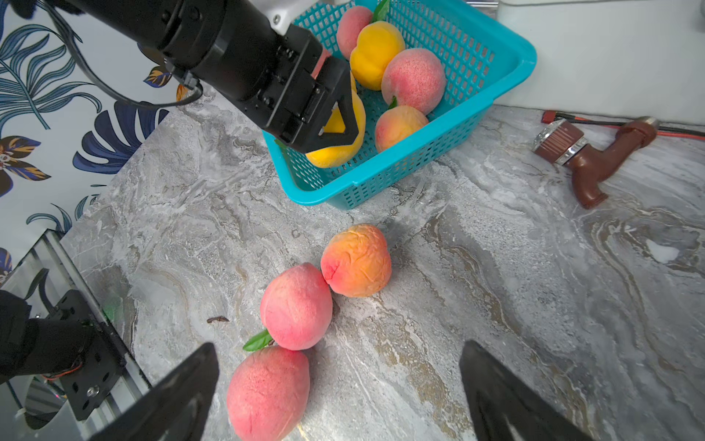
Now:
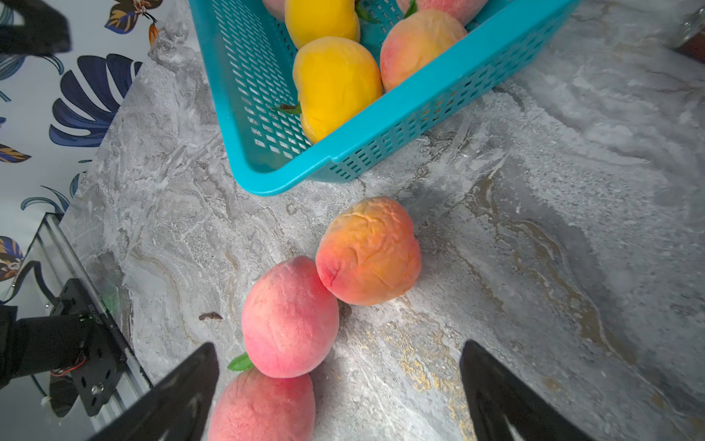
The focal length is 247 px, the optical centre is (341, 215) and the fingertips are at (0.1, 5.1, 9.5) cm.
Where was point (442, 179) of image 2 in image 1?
[406, 217]
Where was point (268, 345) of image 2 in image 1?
[286, 317]
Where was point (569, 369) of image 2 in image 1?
[484, 341]
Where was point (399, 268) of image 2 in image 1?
[377, 268]
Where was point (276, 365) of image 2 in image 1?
[290, 333]
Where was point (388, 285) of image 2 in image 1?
[369, 279]
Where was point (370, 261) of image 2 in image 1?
[359, 261]
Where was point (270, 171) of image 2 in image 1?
[309, 190]
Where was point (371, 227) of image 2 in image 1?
[360, 239]
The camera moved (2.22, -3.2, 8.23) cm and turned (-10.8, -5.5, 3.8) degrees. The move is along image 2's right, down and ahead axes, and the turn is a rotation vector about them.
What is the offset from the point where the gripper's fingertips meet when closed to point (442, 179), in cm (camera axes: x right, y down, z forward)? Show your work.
Same point in image 1: (406, 217)
Lens distortion: small, but non-square pixels can throw off triangulation
Depth ≈ 20.8 cm
Right of the camera = (x - centre x) · depth / focal length = (442 - 341) · 20.8 / 247 = 8.5 cm
Down from the camera = (y - centre y) · depth / focal length = (179 - 215) · 20.8 / 247 = -3.0 cm
Offset = (right, down, depth) - fingertips = (8.5, -3.0, 20.8) - (0.1, 5.1, 9.5) = (8.4, -8.1, 11.3) cm
Is that point where the fingertips would close? no
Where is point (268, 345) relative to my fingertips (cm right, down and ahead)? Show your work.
Same point in image 1: (286, 317)
Lens distortion: small
With the camera's turn undone = (286, 317) rotated by (10.8, 5.5, -3.8) degrees = (318, 267)
Parallax in y = 267 - 345 = -78 px
Pixels from centre = 267 - 215 = 52 px
Depth = (focal length · move down - pixels from centre · move ahead) / parallax = (247 · (-3.2) - 52 · 8.23) / (-78) = (-790.4 - 427.96) / (-78) = -1218.36 / (-78) = 15.6 cm
Right of the camera ≈ -4.6 cm
Down from the camera ≈ 7.6 cm
Offset = (right, down, depth) - fingertips = (-4.6, 7.6, 15.6) - (0.1, 5.1, 9.5) = (-4.7, 2.5, 6.1) cm
Is that point where the fingertips would close? no
